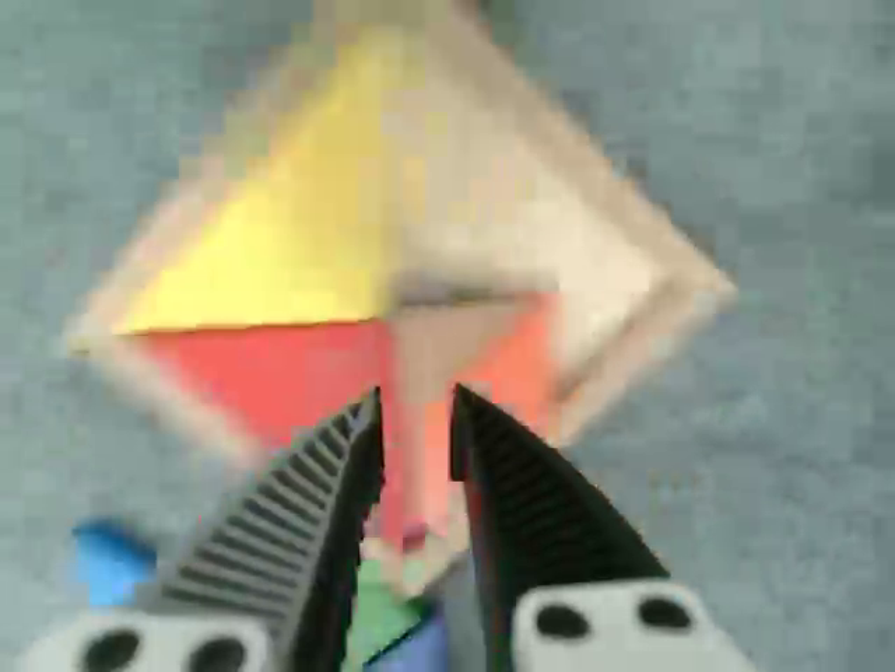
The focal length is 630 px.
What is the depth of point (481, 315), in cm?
15.9
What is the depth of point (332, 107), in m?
0.148
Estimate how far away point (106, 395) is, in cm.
17.3
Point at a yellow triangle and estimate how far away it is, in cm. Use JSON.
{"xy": [290, 252], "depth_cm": 15.3}
